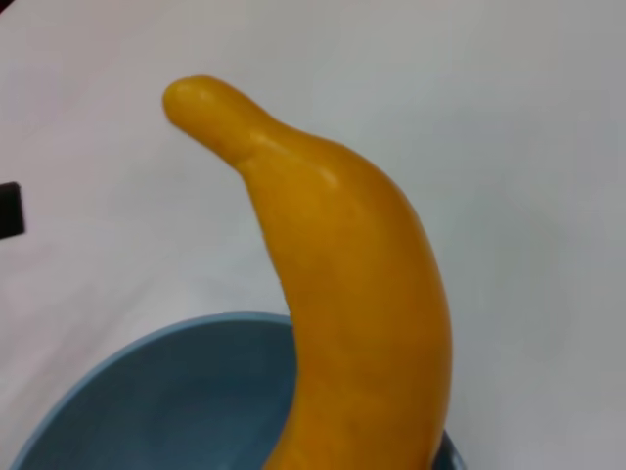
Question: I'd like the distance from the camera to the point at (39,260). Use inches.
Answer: 17.1 inches

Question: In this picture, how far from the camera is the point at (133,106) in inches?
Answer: 20.1 inches

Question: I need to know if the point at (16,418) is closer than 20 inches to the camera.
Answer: yes

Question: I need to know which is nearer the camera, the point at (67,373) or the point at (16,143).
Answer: the point at (67,373)

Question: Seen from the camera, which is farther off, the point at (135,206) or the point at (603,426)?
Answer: the point at (135,206)

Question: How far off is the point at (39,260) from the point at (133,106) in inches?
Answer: 6.2 inches

